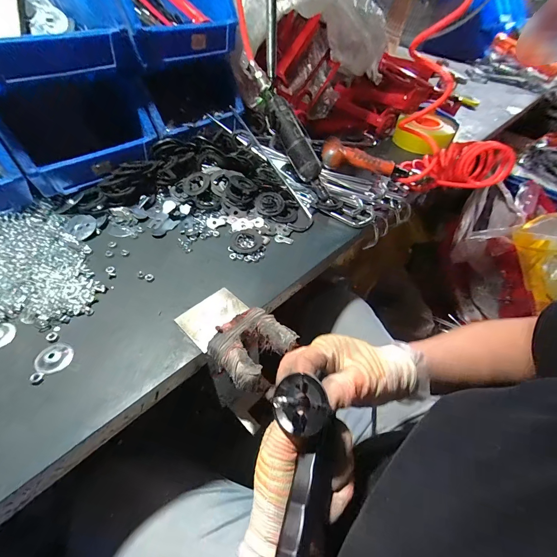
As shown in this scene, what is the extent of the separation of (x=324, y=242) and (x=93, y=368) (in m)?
0.341

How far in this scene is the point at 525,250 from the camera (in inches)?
32.08

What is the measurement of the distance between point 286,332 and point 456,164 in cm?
48.2

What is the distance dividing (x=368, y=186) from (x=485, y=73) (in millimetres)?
1265

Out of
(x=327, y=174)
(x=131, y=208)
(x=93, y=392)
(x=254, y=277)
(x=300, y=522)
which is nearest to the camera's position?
(x=300, y=522)

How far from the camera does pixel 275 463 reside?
0.212 m

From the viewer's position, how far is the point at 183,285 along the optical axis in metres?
0.378

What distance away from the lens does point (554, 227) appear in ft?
2.811

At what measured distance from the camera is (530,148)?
1085 mm

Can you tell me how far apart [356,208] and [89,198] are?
17.10 inches

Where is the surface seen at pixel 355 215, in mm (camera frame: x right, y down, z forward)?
(133, -108, 497)

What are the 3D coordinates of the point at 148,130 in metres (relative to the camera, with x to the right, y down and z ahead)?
(-0.221, -0.252, 0.491)

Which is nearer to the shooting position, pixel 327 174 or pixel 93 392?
pixel 93 392

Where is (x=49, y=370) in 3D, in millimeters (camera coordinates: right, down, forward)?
(-232, 93, 292)

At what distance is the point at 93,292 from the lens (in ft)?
1.168

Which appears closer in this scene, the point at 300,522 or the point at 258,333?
the point at 300,522

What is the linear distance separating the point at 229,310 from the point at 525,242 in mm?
898

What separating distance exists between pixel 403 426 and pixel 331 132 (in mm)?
632

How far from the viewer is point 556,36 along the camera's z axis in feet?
4.920

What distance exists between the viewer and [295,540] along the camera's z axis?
17.8cm

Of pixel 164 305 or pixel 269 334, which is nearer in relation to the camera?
pixel 269 334

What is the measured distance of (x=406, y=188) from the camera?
1.891ft

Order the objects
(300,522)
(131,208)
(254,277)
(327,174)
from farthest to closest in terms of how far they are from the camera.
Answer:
(327,174)
(131,208)
(254,277)
(300,522)
